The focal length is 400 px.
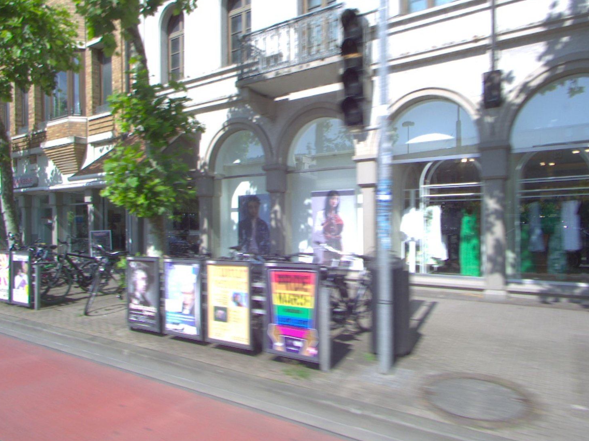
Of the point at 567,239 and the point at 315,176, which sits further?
the point at 315,176

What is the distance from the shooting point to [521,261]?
7673 millimetres

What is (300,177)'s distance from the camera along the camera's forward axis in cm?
1057

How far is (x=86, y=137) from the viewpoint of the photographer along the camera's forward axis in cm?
1443

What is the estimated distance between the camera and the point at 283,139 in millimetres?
9630

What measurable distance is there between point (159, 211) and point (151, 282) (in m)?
2.14

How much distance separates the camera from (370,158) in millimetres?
8228

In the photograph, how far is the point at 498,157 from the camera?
271 inches

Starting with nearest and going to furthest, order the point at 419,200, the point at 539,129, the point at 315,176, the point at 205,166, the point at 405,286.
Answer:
the point at 405,286
the point at 539,129
the point at 419,200
the point at 315,176
the point at 205,166

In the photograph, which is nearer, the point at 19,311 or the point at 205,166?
the point at 19,311

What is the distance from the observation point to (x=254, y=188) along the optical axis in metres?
11.5

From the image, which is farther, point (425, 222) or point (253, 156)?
point (253, 156)

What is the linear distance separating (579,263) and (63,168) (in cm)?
1654

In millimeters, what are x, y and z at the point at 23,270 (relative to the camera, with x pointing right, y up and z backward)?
(-4806, -860, -7289)

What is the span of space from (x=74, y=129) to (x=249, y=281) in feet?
42.6

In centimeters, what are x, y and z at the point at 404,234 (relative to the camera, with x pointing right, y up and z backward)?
(272, -34, -961)

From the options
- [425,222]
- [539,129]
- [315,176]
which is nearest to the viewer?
[539,129]

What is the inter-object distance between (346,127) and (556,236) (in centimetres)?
570

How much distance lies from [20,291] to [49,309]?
729 mm

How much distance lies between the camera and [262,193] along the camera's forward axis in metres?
11.3

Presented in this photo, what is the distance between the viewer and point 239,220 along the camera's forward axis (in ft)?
37.4

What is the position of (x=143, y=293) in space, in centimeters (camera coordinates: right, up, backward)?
(-201, -94, -540)

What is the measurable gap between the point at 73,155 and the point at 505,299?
14365 mm
